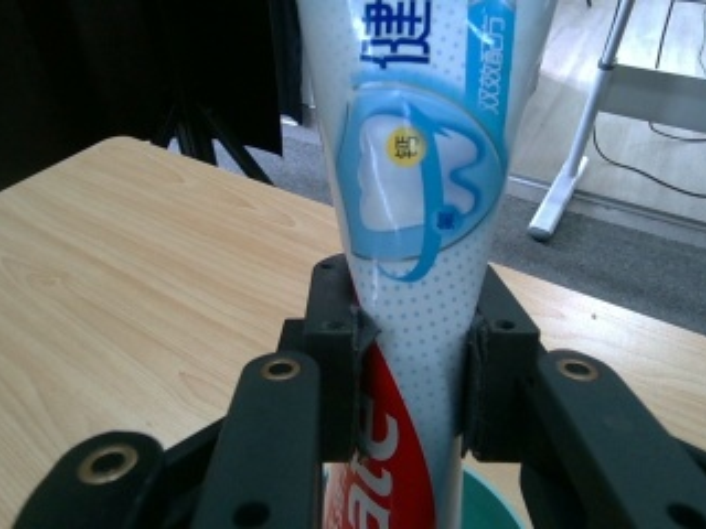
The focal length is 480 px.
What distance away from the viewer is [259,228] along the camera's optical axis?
17.16 inches

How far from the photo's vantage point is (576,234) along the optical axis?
1.412 m

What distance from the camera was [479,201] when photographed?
0.217 feet

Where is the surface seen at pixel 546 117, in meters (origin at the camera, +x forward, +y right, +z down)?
(1.915, 0.777, -0.590)

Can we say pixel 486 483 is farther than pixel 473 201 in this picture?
Yes

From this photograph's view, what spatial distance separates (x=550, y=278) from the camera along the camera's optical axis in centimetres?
128.3

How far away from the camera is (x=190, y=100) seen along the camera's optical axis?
1424mm

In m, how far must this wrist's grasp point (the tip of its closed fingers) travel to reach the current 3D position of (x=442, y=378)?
0.041

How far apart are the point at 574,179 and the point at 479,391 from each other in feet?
5.353

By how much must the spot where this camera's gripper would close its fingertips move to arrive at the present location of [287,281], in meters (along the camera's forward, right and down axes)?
(0.272, -0.061, 0.007)

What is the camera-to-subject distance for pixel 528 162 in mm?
1668

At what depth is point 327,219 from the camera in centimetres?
44.4

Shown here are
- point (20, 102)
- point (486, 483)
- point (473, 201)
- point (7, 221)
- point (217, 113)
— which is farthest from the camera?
point (217, 113)

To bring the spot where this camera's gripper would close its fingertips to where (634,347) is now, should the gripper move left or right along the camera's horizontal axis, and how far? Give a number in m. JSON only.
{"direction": "right", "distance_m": 0.187}

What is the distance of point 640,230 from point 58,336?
5.027 feet

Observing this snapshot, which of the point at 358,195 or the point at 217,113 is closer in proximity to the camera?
the point at 358,195

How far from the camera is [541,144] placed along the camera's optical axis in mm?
1759

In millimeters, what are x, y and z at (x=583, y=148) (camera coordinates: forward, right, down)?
(1488, 721, -362)

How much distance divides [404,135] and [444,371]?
0.117ft

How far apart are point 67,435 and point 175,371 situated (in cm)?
7.0

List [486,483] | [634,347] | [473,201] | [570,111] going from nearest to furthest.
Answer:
[473,201] → [486,483] → [634,347] → [570,111]

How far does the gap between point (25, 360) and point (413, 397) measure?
13.87 inches

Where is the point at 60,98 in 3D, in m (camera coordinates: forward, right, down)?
(1.208, -0.738, -0.421)

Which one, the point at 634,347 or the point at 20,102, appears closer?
the point at 634,347

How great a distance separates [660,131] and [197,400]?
6.819 ft

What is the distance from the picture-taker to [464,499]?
177 millimetres

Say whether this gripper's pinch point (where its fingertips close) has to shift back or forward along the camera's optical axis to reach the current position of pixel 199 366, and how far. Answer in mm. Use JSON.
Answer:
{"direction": "forward", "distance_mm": 212}
